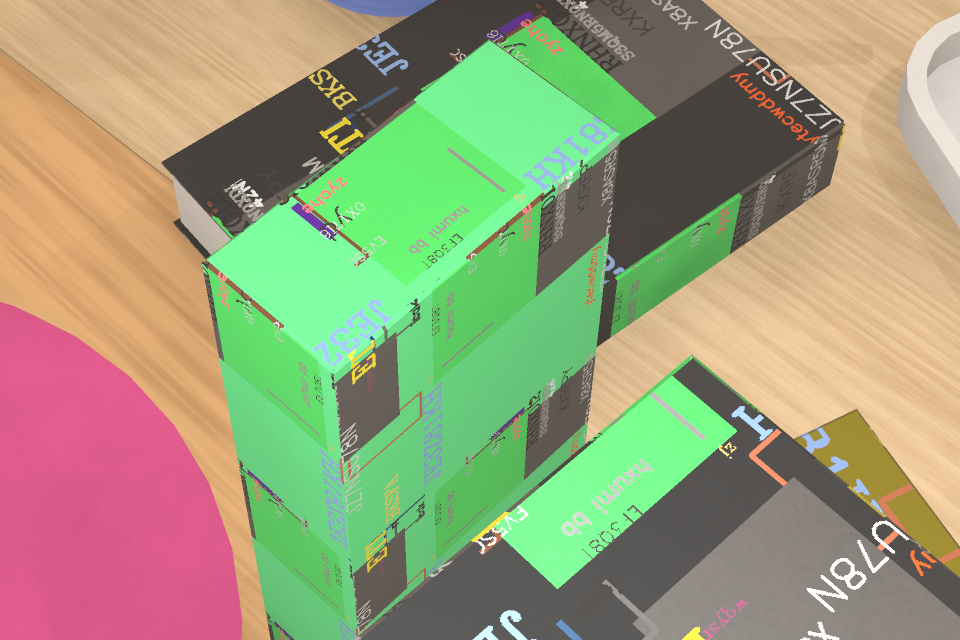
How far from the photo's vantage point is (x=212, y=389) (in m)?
0.582

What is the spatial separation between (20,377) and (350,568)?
0.167 meters

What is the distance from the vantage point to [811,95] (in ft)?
1.993

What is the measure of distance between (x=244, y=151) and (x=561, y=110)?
20.5 centimetres

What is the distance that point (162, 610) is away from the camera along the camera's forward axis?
0.525m

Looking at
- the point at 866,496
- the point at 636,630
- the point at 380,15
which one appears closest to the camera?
the point at 636,630

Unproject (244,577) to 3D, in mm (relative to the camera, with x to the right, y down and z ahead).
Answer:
(-67, 73, 548)

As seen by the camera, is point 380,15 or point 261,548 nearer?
point 261,548

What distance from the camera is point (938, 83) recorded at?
64.8 cm

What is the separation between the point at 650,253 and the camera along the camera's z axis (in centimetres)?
57.3

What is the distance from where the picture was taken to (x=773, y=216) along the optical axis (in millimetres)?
614

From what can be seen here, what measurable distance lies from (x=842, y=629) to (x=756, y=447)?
1.01 inches

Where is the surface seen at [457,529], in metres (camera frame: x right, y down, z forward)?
(-0.006, 0.052, 0.477)

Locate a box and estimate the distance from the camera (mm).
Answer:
(413, 338), 389 mm

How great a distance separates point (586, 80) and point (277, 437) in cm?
22.8

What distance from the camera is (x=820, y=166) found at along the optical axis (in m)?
0.612

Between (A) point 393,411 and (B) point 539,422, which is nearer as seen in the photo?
(A) point 393,411

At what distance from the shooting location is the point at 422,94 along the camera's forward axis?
0.410 meters
